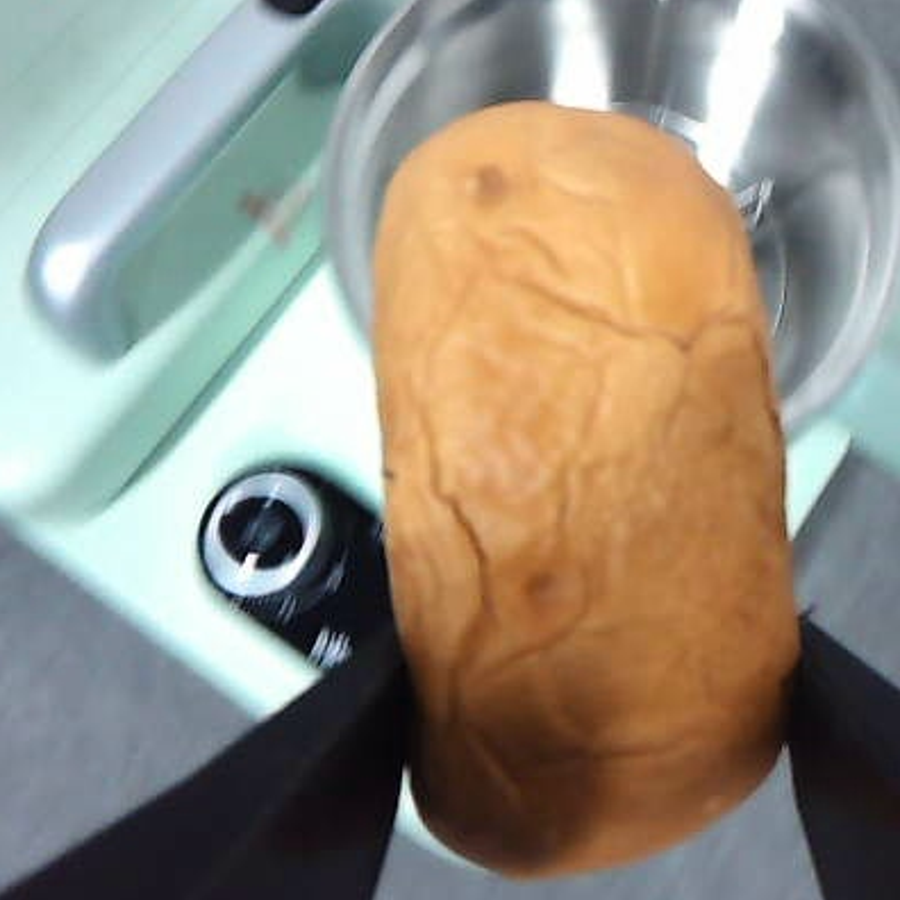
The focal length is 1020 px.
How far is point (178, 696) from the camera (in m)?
0.36
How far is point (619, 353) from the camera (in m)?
0.10
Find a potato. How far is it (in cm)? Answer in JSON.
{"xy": [587, 485], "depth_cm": 10.2}
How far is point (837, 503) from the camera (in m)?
0.39
